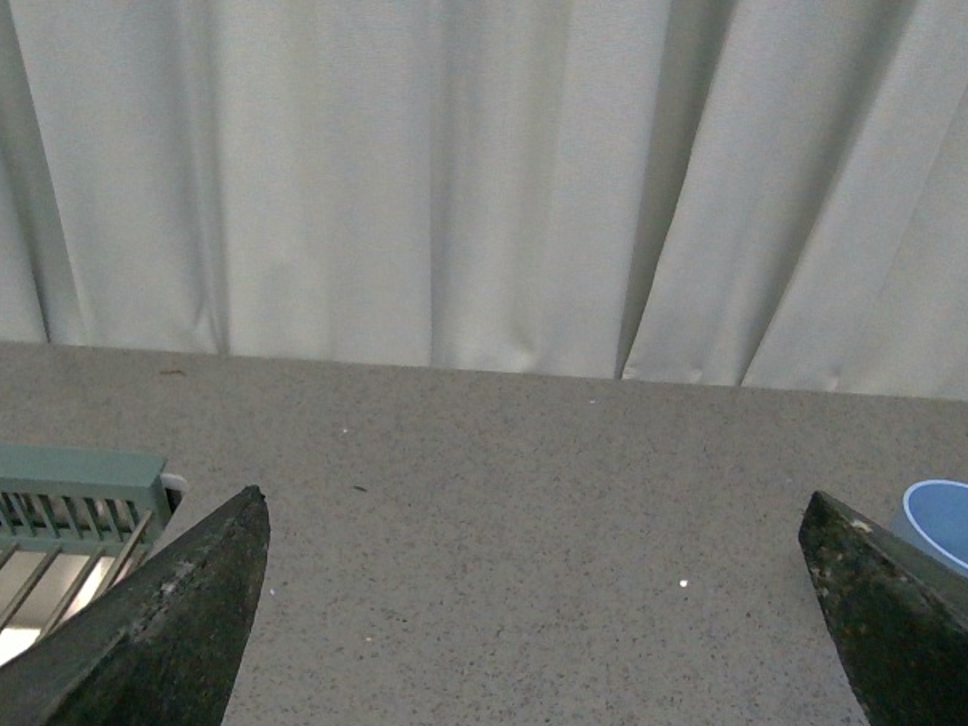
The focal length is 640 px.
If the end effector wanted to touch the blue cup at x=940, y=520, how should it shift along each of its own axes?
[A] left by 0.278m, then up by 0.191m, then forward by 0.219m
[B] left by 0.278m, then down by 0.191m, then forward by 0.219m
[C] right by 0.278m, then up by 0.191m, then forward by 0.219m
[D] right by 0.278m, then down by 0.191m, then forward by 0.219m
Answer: D
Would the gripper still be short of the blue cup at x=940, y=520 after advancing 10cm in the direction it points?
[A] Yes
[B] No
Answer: A
